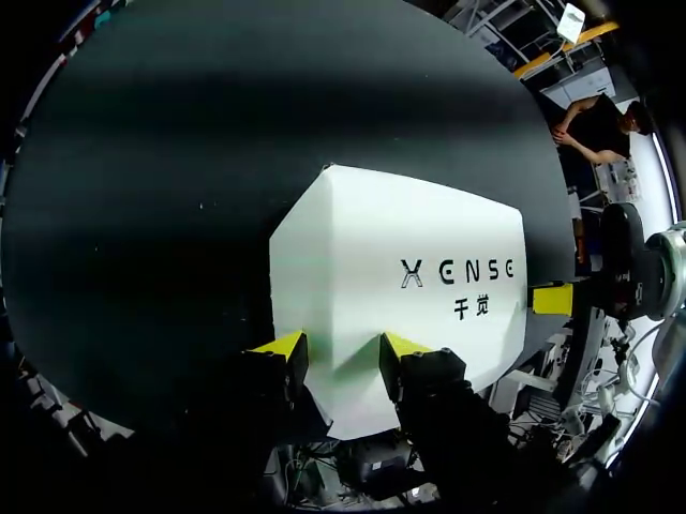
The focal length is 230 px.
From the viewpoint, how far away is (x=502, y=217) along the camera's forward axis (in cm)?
14.9

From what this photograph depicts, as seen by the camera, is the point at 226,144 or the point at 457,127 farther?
the point at 457,127

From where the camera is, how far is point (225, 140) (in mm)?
128

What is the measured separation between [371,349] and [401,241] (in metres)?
0.056

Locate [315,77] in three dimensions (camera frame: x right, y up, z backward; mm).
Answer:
(-26, 152, -154)

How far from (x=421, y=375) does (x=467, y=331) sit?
74 millimetres

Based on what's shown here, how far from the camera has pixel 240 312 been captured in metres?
0.126

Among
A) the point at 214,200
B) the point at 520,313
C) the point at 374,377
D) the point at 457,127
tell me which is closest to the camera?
the point at 374,377

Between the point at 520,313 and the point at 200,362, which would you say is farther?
the point at 520,313

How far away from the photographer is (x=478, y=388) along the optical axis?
0.129 metres

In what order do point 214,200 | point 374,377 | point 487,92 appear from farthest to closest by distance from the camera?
point 487,92 → point 214,200 → point 374,377

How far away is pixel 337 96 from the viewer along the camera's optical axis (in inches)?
6.25

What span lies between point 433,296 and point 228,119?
0.181 m

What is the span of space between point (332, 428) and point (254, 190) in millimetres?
150

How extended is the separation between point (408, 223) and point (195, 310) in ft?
0.451

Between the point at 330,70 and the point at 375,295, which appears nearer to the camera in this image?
the point at 375,295

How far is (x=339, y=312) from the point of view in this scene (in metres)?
0.100

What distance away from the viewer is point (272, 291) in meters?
0.131

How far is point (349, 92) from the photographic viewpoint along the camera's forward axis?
0.536 ft

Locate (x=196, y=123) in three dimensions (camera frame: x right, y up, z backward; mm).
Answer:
(-109, 95, -121)

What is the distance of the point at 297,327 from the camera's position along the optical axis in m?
0.115

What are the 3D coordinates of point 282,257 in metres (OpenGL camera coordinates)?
(-0.035, -0.003, -0.125)

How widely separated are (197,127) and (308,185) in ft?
0.321
